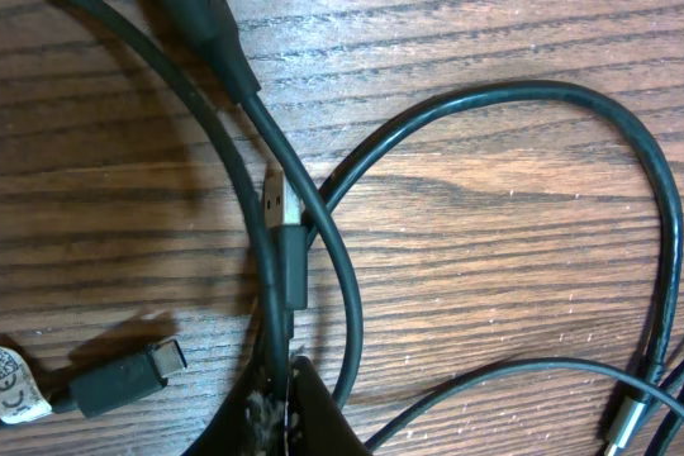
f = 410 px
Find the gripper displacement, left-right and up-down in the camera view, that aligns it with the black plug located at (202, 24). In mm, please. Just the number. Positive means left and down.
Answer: 15, -73
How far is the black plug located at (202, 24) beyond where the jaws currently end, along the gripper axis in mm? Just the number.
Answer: 18
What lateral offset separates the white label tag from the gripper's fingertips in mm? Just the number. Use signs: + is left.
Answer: 61
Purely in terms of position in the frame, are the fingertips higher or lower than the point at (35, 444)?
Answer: higher
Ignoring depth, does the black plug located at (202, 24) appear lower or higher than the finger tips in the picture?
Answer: higher
